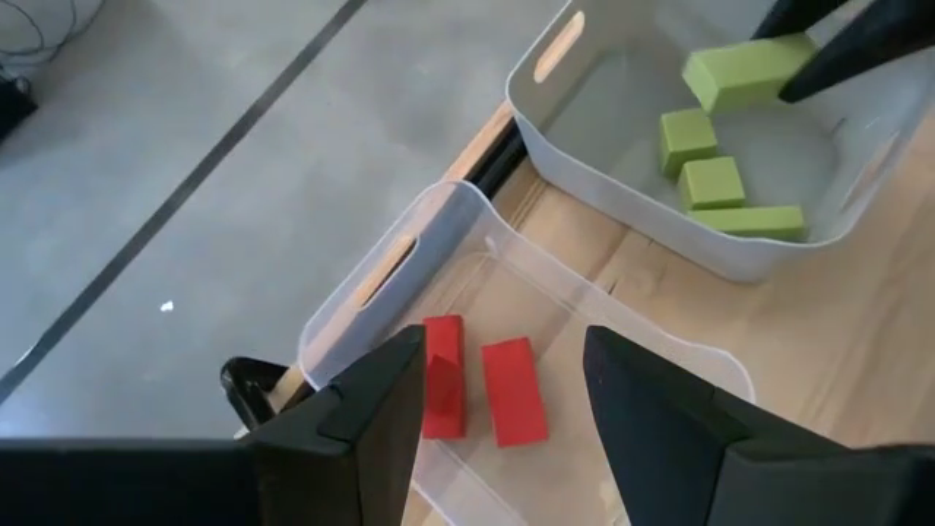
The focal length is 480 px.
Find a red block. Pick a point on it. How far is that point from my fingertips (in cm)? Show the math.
Where the fingertips would meet: pixel (514, 350), depth: about 11.0 cm
Red block: pixel (517, 409), depth: about 27.9 cm
Forward = object depth - fingertip depth = 27.9 - 11.0 = 16.9 cm
Right of the fingertips: about 1.8 cm
Down from the fingertips: about 6.5 cm
Total distance = sqrt(forward^2 + right^2 + down^2) = sqrt(16.9^2 + 1.8^2 + 6.5^2) = 18.2 cm
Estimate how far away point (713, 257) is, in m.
0.28
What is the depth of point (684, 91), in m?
0.35
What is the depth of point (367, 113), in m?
1.57
